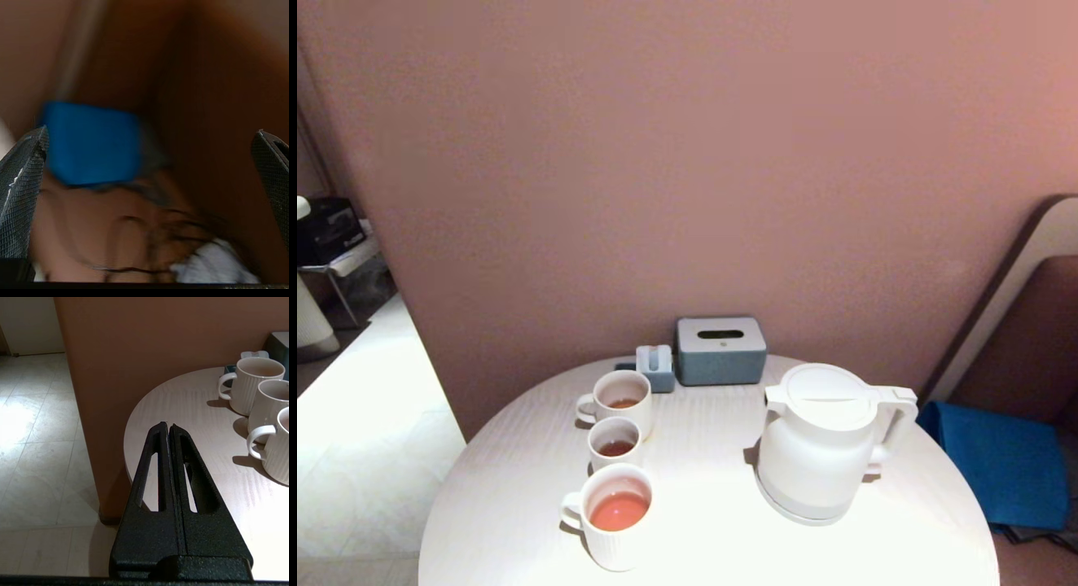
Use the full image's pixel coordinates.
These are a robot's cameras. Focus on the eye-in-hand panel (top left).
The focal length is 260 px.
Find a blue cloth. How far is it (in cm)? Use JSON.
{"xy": [90, 142], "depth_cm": 72.8}
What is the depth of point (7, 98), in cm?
70.5
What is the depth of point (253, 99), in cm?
58.4
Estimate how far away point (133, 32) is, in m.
0.637
